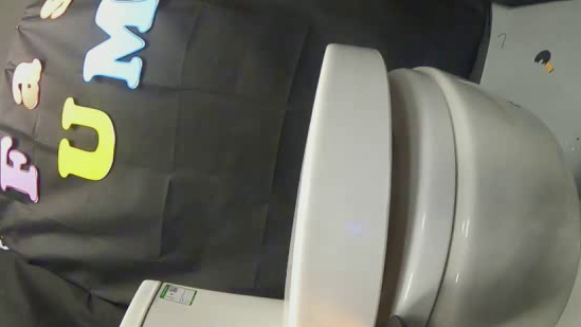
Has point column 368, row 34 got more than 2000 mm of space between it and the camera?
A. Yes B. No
B. No
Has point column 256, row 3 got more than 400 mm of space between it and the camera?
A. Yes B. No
A. Yes
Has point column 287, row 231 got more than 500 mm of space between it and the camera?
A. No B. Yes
B. Yes
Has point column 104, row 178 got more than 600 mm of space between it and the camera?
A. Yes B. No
A. Yes
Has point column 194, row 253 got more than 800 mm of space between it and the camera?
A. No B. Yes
B. Yes
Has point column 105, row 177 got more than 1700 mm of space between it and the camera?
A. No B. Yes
A. No
